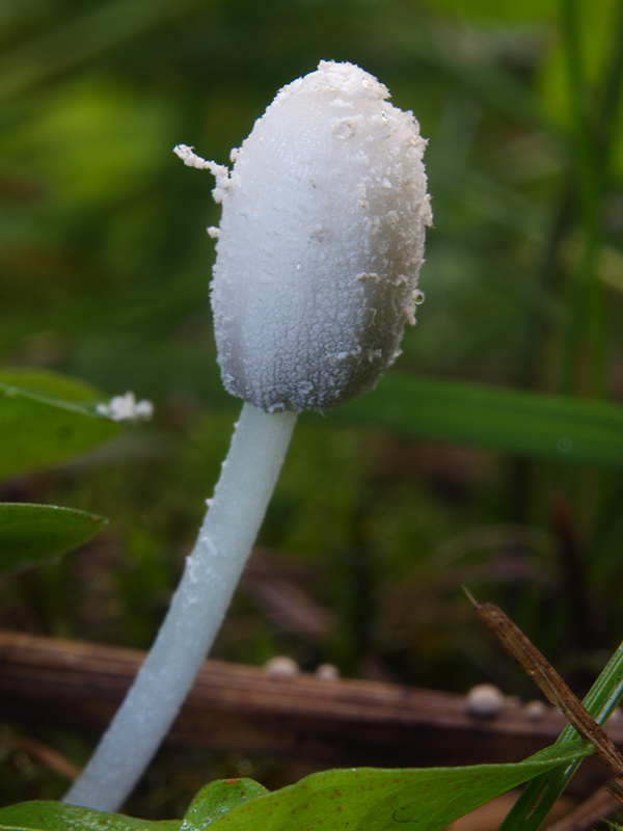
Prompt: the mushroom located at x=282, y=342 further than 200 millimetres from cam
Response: No.

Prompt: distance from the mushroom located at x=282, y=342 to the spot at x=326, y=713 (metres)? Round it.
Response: Approx. 0.05 metres.

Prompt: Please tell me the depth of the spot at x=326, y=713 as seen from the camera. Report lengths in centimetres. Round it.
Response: Approx. 13 centimetres.

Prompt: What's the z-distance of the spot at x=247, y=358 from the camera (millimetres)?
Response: Approx. 102 millimetres.

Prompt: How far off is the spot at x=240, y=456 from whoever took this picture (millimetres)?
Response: Approx. 108 millimetres.

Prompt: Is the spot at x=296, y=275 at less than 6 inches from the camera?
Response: Yes.

